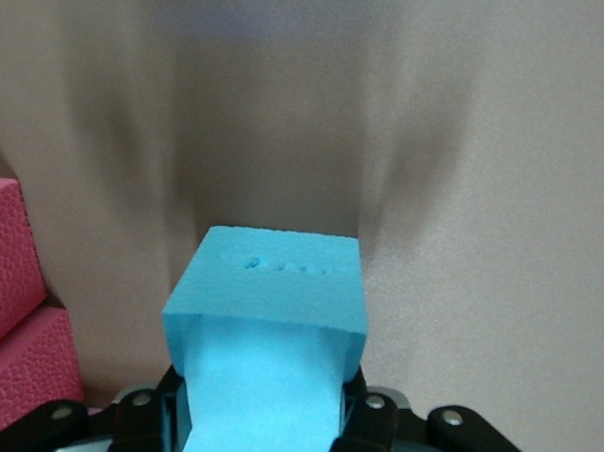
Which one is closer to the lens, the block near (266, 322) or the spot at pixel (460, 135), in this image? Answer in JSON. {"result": "block near (266, 322)"}
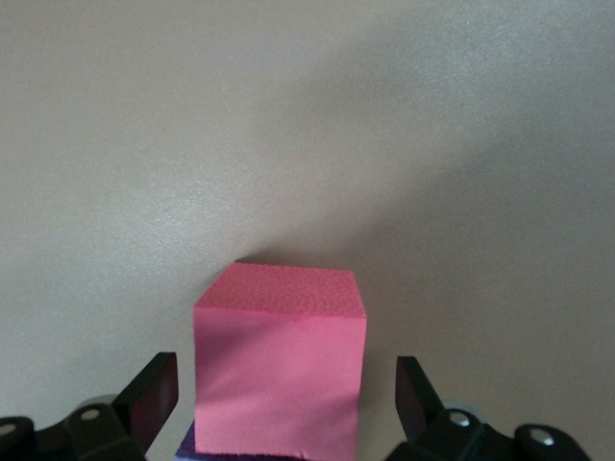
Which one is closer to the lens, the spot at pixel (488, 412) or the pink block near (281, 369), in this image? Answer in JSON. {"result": "pink block near (281, 369)"}
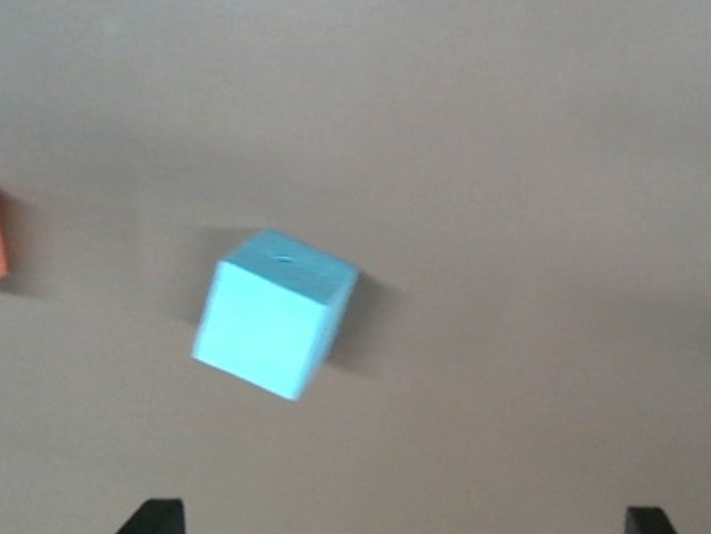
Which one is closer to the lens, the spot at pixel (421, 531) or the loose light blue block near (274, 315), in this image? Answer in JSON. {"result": "loose light blue block near (274, 315)"}
